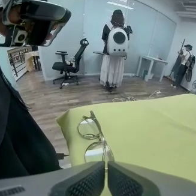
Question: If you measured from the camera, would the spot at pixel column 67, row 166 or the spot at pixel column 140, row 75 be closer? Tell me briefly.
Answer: Should be the spot at pixel column 67, row 166.

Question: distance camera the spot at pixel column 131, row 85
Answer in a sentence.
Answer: The depth is 7.9 feet.

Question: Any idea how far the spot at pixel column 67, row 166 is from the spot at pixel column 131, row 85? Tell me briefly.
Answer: Estimated: 7.6 feet.

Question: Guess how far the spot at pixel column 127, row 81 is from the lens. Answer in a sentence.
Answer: Its depth is about 8.7 feet.

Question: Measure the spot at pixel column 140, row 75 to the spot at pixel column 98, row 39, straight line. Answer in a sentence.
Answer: My estimate is 6.2 feet.

